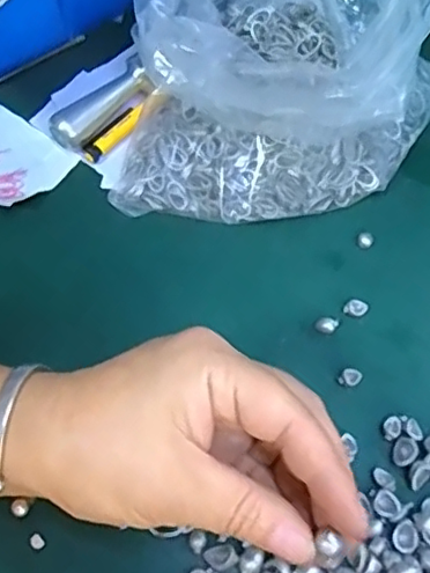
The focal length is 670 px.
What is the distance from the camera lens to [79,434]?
22.5cm

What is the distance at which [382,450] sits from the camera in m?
0.31

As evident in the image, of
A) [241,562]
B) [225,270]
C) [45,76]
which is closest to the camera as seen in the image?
[241,562]

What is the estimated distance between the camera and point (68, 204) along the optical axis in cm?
35.2

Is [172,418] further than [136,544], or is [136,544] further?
[136,544]

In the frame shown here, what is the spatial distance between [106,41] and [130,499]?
0.29 meters

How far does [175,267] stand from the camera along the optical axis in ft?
1.11

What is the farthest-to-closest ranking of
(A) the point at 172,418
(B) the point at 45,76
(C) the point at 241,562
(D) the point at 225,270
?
(B) the point at 45,76 > (D) the point at 225,270 > (C) the point at 241,562 > (A) the point at 172,418

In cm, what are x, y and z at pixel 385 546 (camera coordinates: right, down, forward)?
(6.8, 10.4, 29.0)

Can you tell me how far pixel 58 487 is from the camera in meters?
0.23

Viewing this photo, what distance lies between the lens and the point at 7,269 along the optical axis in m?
0.33

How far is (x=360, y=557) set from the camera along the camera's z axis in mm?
286

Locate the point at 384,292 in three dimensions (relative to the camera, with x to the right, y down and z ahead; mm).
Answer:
(83, 2, 339)

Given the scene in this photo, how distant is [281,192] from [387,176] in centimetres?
5.9

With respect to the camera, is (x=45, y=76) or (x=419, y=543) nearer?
(x=419, y=543)

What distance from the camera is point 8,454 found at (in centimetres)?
23.3

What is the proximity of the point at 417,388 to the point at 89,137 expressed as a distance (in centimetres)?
20.9

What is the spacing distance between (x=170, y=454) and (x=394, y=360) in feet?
0.47

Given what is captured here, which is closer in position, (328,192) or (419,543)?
(419,543)

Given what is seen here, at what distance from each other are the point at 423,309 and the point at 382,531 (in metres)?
0.10

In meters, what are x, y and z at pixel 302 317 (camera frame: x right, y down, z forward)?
(0.042, 0.014, 0.333)

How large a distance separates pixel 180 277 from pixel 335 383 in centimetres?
8.9

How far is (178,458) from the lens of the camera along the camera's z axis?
0.737 feet
